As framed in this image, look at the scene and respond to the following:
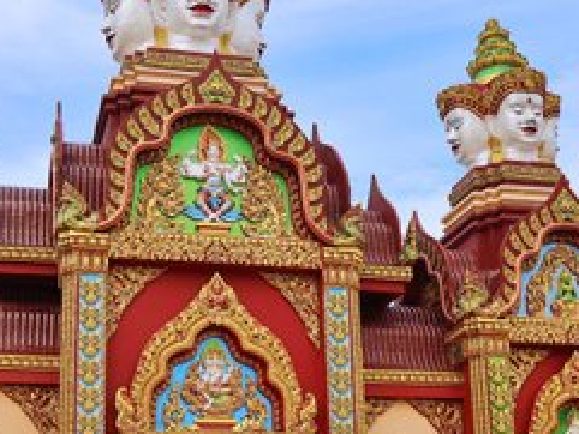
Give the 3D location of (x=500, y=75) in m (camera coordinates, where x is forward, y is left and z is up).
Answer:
(17.58, -3.12, 2.09)

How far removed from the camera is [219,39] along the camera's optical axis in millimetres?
15868

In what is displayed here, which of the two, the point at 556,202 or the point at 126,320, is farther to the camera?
the point at 556,202

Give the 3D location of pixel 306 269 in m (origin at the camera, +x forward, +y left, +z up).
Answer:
(13.23, -0.19, -0.60)

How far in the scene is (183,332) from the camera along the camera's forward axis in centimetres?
1251

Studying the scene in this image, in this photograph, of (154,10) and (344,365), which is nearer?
(344,365)

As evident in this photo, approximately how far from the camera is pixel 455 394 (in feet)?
45.2

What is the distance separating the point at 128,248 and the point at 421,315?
4194 mm

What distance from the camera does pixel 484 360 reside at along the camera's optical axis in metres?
13.6

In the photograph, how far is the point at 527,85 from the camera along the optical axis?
17.2 meters

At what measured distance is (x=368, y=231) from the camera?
14.8 meters

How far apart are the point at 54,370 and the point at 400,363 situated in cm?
411

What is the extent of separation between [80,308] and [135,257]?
2.80ft

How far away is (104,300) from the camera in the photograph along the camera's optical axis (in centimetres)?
1228

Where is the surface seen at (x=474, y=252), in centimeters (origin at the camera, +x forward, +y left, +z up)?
(1664, -262, -52)

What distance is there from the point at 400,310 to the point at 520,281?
1553 mm

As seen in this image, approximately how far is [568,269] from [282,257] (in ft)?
12.8

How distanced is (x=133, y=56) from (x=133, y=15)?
792 millimetres

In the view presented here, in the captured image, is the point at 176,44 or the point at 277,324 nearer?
the point at 277,324

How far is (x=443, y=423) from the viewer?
13.7 m

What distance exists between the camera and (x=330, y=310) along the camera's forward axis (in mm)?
13051
